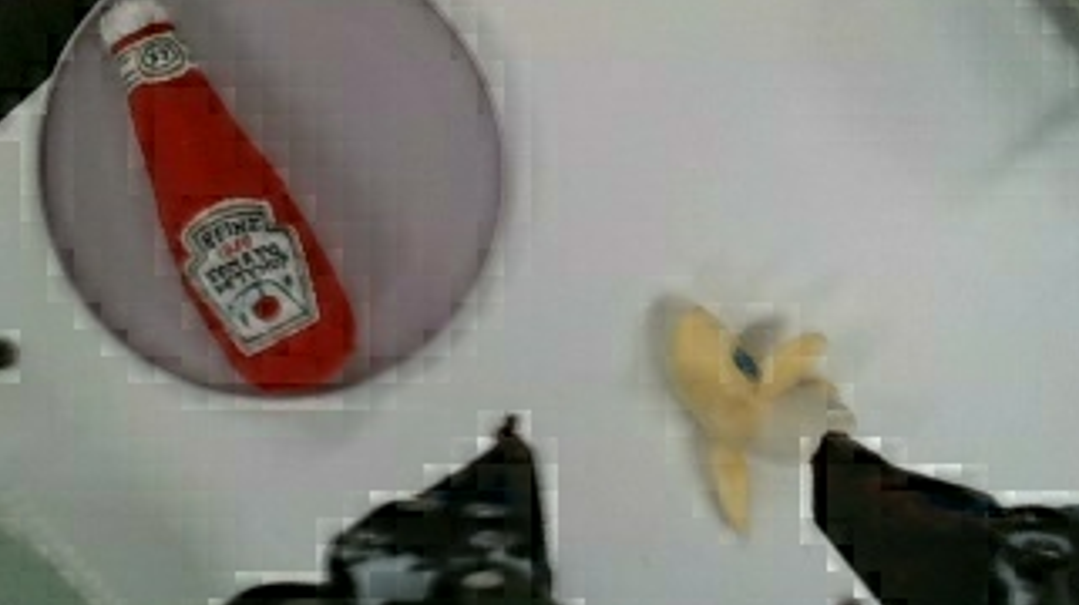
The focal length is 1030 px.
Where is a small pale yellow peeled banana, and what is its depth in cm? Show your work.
Pixel: (734, 384)
Edges: (700, 426), (822, 379)
Apparent size = √((822 - 700)² + (426 - 379)²) = 131 px
True size ≈ 7.3 cm
Depth = focal length × true size / apparent size = 1030 × 7.3 / 131 = 57.4 cm
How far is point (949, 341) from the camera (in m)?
0.571
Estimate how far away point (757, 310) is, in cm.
56.6
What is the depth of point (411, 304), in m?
0.552
